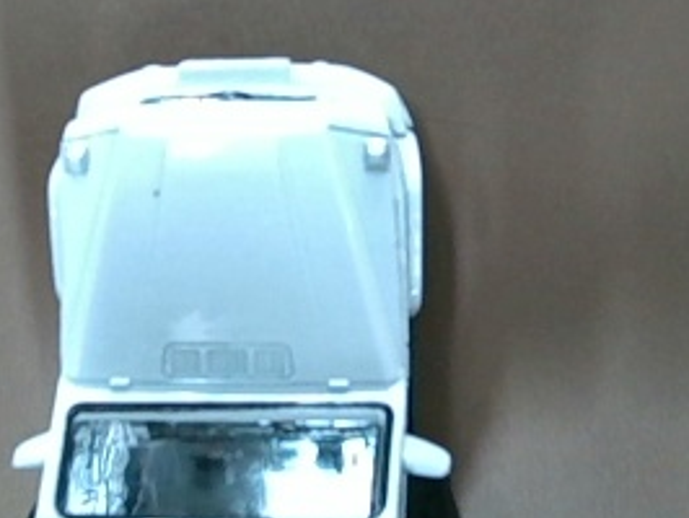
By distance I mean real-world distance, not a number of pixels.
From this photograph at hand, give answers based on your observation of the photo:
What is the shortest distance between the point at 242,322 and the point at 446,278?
0.148 feet

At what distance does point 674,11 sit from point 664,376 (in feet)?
0.190

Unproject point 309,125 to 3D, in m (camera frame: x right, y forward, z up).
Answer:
(-0.004, 0.124, 0.017)

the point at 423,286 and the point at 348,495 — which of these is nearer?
the point at 348,495

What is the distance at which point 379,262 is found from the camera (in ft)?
0.424

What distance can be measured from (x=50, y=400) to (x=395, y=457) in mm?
74

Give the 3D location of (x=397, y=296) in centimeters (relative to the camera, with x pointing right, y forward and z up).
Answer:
(0.7, 13.1, -0.5)

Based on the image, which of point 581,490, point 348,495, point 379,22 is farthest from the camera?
point 581,490

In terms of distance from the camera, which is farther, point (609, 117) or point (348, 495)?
point (609, 117)

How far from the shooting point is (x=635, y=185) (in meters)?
0.156

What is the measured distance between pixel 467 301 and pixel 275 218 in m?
0.048

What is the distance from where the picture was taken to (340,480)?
0.125 m

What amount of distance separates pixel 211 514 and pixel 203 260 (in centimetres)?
3.0

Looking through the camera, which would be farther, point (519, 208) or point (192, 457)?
point (519, 208)

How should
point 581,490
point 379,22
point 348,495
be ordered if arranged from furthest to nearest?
1. point 581,490
2. point 379,22
3. point 348,495

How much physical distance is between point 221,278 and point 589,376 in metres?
0.069

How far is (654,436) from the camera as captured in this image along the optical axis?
168mm

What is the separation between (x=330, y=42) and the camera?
0.499ft

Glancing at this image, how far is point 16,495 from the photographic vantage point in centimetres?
18.1

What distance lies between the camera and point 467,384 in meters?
0.168

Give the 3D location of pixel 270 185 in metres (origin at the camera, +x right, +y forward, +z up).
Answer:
(-0.009, 0.125, 0.009)

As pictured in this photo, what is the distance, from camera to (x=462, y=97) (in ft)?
0.503

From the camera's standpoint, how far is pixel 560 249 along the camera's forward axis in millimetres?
160
